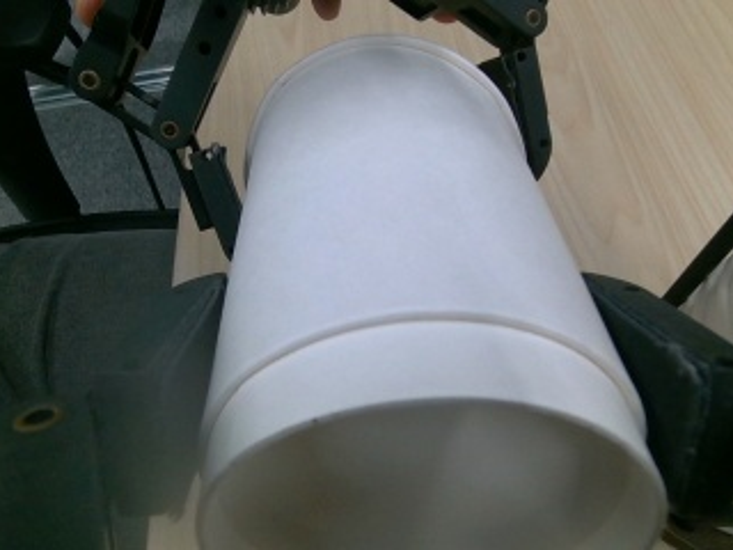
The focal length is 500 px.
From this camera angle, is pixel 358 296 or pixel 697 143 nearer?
pixel 358 296

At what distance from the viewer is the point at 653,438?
0.072m

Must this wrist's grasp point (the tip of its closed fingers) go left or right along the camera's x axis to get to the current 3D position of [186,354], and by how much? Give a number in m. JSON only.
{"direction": "left", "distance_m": 0.032}

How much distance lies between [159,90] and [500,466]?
144.6 cm

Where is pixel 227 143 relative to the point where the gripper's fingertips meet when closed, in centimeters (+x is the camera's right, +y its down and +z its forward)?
(-9.7, -9.3, 21.3)

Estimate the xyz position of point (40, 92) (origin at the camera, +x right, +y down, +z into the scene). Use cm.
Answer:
(-91.8, -51.2, 136.6)

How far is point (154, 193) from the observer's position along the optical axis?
45.54 inches

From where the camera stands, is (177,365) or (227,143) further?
(227,143)

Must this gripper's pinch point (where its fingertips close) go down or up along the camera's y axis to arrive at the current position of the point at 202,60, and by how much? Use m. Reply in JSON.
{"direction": "up", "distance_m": 0.072}

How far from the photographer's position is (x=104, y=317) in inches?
13.66

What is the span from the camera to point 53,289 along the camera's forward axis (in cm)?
34.8

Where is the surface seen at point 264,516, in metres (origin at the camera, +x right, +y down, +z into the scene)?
(-0.016, 0.039, 0.079)

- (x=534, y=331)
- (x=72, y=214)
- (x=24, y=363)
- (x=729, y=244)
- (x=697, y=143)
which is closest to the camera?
(x=534, y=331)

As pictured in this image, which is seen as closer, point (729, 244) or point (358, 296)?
point (358, 296)

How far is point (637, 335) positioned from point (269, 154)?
71 millimetres

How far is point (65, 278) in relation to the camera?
1.163 ft

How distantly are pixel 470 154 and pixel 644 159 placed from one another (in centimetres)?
26.0

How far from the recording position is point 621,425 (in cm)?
6.2

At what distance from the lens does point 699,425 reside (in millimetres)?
66

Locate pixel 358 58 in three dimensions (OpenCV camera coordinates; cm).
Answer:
(-0.2, -4.9, 11.2)

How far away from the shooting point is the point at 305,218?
0.076m

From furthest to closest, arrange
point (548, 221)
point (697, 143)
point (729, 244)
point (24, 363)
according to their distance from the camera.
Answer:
point (24, 363), point (697, 143), point (729, 244), point (548, 221)

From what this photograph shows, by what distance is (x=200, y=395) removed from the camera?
2.99 inches

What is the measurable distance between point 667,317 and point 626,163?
0.830 ft

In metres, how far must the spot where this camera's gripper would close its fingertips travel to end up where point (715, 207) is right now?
0.252

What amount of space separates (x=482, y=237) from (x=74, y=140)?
146.7 cm

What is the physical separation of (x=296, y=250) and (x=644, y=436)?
2.22 inches
